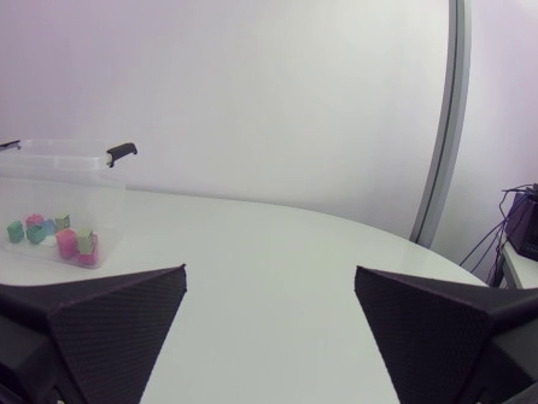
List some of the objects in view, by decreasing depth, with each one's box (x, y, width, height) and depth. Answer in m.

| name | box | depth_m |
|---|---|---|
| pink cube | [77, 234, 21, 31] | 0.346 |
| green cube | [76, 228, 18, 26] | 0.331 |
| pink cube | [55, 229, 22, 30] | 0.323 |
| green cube | [54, 213, 16, 19] | 0.314 |

